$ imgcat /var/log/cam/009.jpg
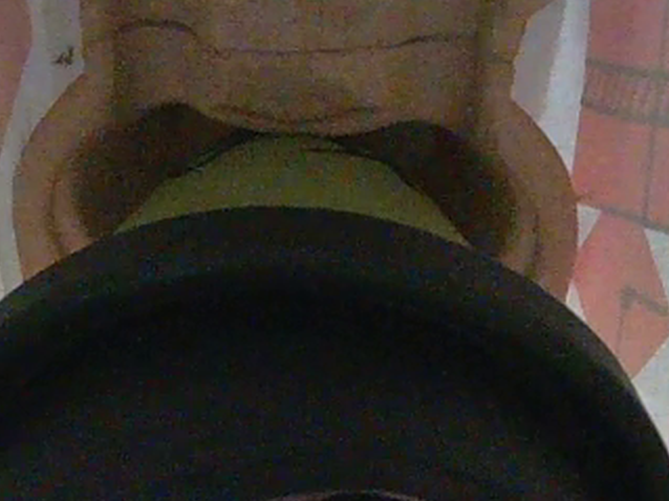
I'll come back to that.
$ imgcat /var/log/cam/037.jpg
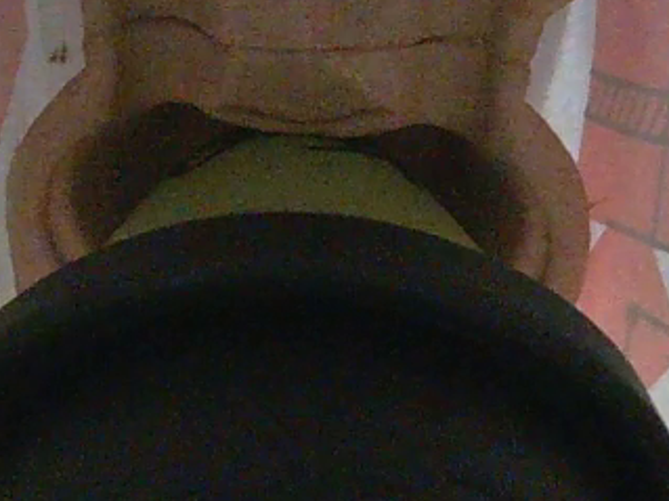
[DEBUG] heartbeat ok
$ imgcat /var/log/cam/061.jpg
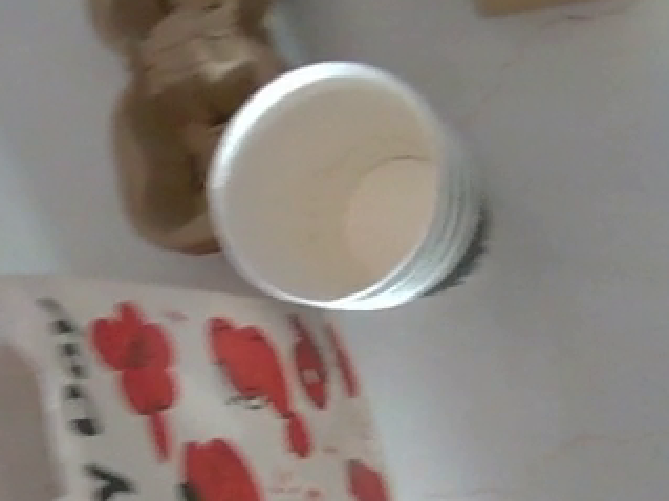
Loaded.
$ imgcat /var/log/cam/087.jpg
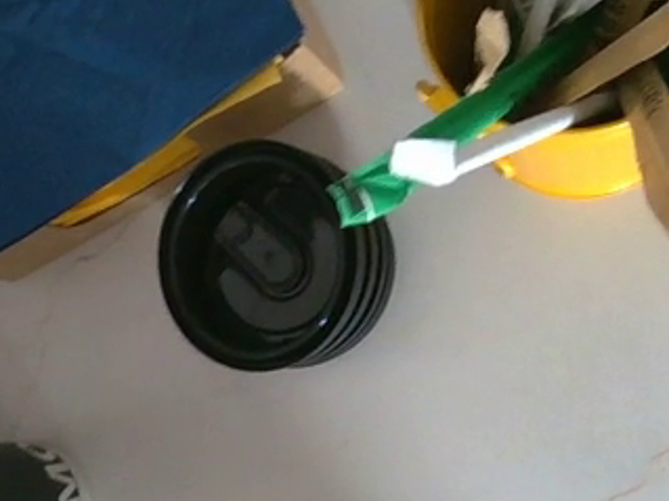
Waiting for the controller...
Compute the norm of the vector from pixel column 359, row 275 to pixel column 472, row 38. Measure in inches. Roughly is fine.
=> 4 inches.
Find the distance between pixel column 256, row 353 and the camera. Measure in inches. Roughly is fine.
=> 13 inches.
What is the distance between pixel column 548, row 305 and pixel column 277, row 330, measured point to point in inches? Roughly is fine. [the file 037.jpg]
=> 1 inch.
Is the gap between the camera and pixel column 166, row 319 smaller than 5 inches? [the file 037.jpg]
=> Yes.
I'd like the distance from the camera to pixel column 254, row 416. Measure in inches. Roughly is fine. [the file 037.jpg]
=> 3 inches.
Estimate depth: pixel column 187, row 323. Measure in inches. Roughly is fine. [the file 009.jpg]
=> 3 inches.
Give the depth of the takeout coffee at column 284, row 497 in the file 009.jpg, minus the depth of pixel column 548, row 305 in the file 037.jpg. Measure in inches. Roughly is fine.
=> -1 inch.
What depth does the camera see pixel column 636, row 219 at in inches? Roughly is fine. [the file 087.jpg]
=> 13 inches.
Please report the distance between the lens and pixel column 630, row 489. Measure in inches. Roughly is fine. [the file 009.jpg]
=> 3 inches.
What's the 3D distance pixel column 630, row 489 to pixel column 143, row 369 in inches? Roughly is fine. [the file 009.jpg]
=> 2 inches.
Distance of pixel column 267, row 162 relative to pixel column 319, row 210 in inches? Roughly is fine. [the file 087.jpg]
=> 1 inch.
